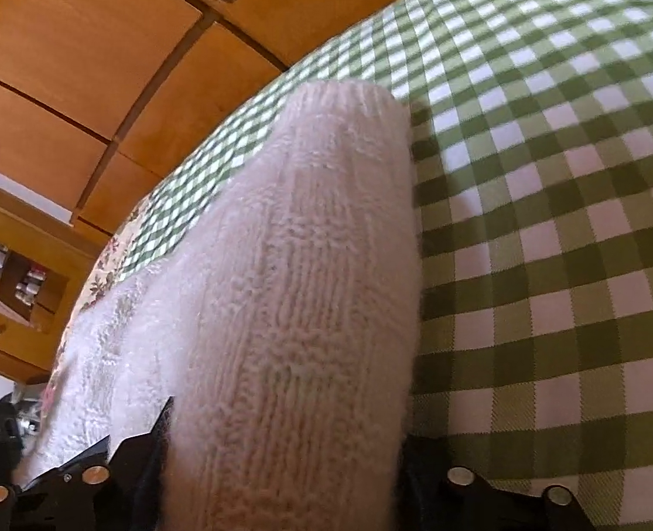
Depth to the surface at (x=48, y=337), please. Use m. 1.603 m.
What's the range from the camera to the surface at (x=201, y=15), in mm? 376 mm.
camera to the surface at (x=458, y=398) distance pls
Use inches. 3.9 in.
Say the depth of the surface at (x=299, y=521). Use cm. 6.5 cm.
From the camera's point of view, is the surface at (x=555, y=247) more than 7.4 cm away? Yes.
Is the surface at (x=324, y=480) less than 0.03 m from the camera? No.
